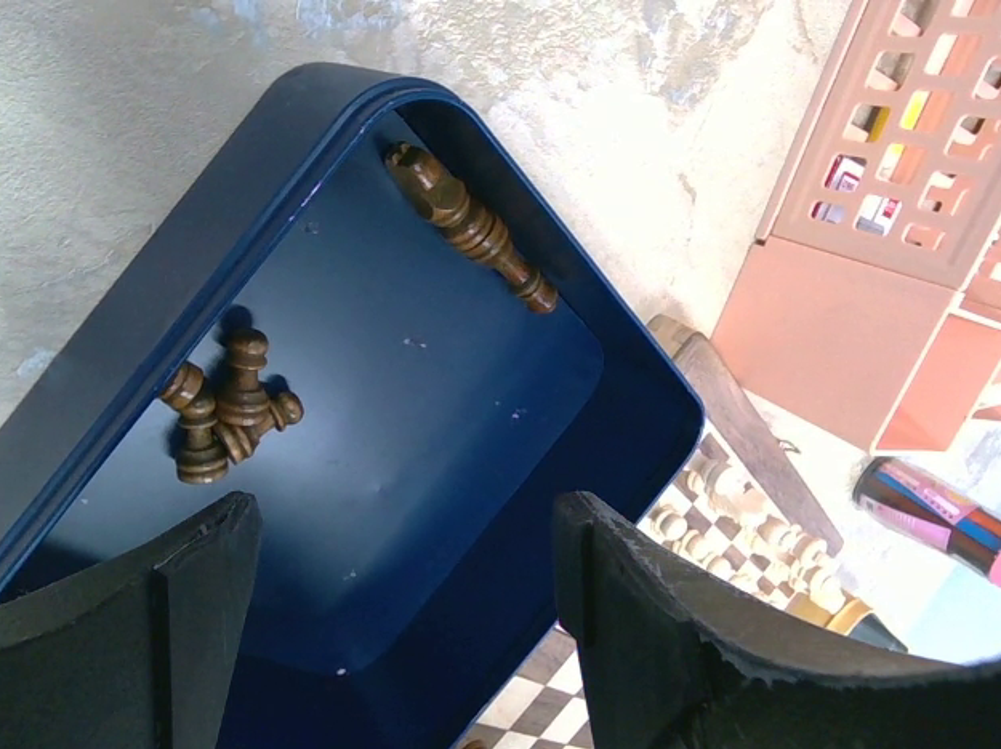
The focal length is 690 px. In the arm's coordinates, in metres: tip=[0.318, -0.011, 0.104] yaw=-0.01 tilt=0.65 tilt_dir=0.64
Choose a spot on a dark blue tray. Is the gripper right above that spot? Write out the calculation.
Dark blue tray: at (489, 407)
Where the gripper would land: (275, 361)
Offset right in the image ≈ 0.083 m
Offset up in the image ≈ -0.039 m
Image right, in the arm's axes = (cos(yaw), sin(yaw)) = (cos(-0.01), sin(-0.01)) = (1.000, -0.010)
Image up, in the arm's axes = (-sin(yaw), cos(yaw)) = (0.010, 1.000)
Move = offset right × image right + offset up × image up = 0.083 × (1.000, -0.010) + (-0.039) × (0.010, 1.000) = (0.083, -0.040) m
Goal = tip + move = (0.318, -0.011) + (0.083, -0.040) = (0.401, -0.051) m
Distance to move = √(0.083² + (-0.040)²) = 0.092 m
Lined up (within 0.02 m)? 0.092 ≥ 0.02, so no
